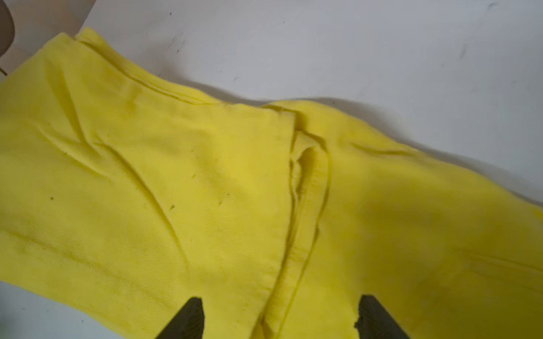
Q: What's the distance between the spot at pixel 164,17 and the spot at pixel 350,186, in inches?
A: 15.2 inches
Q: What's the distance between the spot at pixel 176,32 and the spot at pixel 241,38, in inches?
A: 4.7 inches
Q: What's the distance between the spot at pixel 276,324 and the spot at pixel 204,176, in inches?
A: 5.2 inches
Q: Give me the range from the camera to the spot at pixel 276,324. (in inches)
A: 7.3 inches
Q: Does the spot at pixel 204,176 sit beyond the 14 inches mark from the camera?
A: No
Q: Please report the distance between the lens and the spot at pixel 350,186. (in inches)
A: 7.9 inches
